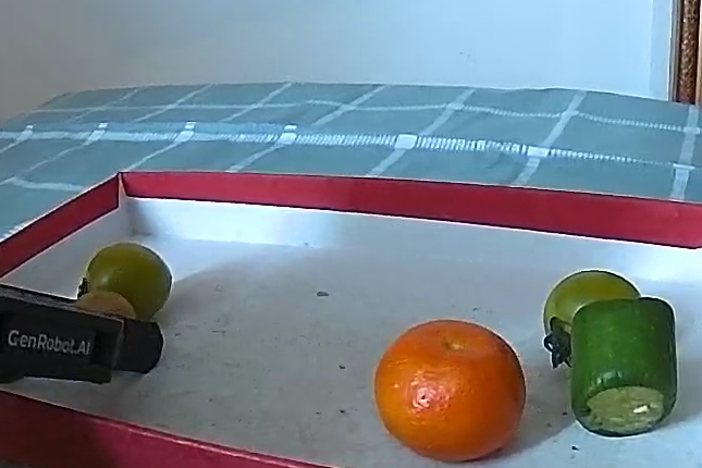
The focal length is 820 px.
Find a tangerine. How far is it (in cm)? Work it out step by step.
Location: (450, 384)
Edges: (373, 391), (525, 391)
Size in the image = 525 - 373 = 152 px
True size ≈ 4.4 cm
Distance = focal length * true size / size in the image = 820 * 4.4 / 152 = 23.7 cm
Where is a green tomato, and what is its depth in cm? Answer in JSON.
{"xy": [123, 267], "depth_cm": 29.4}
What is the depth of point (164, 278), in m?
0.305
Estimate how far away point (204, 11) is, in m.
0.866
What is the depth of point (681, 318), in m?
0.306
